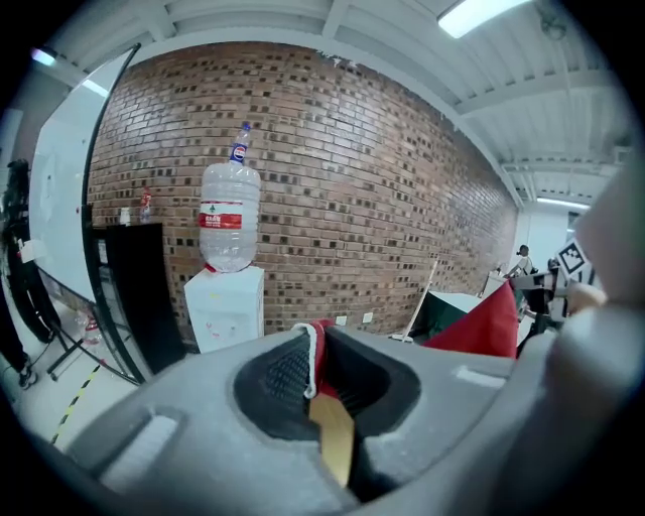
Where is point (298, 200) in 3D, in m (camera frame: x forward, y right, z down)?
(0.873, -0.139, -0.329)

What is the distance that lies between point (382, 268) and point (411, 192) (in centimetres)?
65.3

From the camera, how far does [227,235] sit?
523 millimetres

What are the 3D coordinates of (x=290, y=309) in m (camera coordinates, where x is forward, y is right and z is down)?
(1.046, -0.225, 0.393)

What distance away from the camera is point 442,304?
3.587ft

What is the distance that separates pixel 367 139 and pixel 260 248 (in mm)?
1014

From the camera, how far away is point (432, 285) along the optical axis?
1.415 m

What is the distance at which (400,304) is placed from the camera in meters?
1.335

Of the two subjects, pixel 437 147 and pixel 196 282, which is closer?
pixel 196 282

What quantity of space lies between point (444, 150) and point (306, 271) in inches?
67.17

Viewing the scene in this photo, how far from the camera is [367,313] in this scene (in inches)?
48.98

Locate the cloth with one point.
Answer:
[487, 326]

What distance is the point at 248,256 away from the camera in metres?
0.652

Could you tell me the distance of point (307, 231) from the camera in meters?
0.935

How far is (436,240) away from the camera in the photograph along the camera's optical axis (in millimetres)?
1266

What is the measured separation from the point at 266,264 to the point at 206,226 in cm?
47.0

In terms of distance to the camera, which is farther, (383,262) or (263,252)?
(383,262)

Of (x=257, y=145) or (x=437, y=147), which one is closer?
(x=257, y=145)
